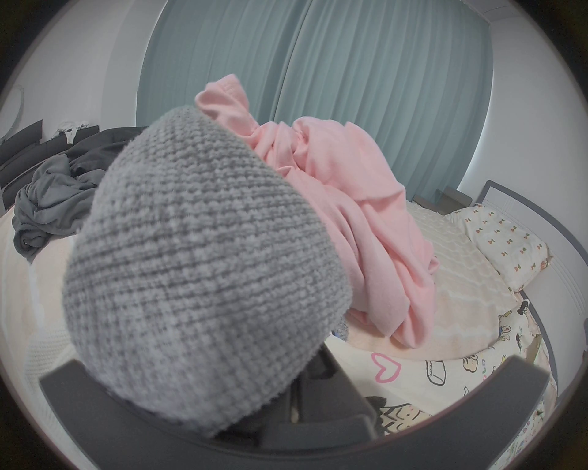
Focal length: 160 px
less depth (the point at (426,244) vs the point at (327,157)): The point at (327,157).
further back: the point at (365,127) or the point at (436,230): The point at (365,127).
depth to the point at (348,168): 10cm.
